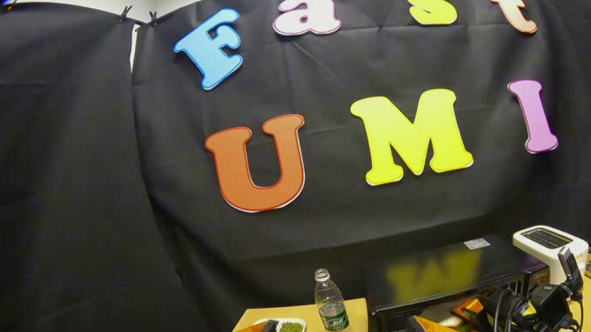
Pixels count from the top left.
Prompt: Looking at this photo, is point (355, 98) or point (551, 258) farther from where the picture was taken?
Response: point (355, 98)

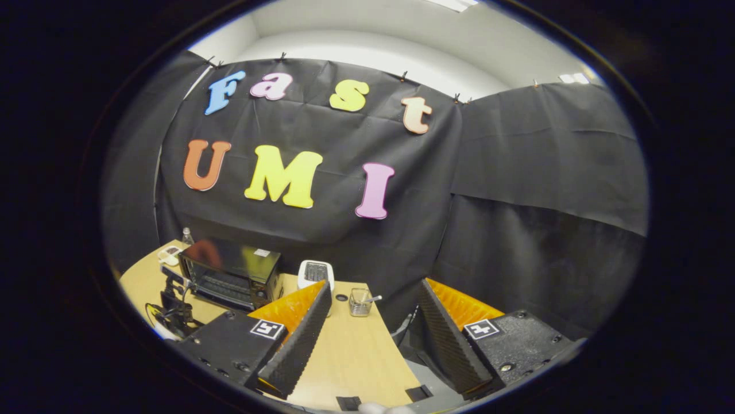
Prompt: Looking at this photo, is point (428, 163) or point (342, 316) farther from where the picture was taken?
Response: point (428, 163)

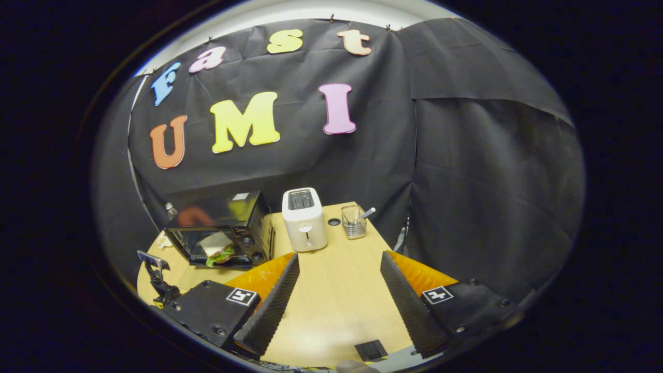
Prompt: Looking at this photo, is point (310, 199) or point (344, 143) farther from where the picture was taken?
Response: point (344, 143)

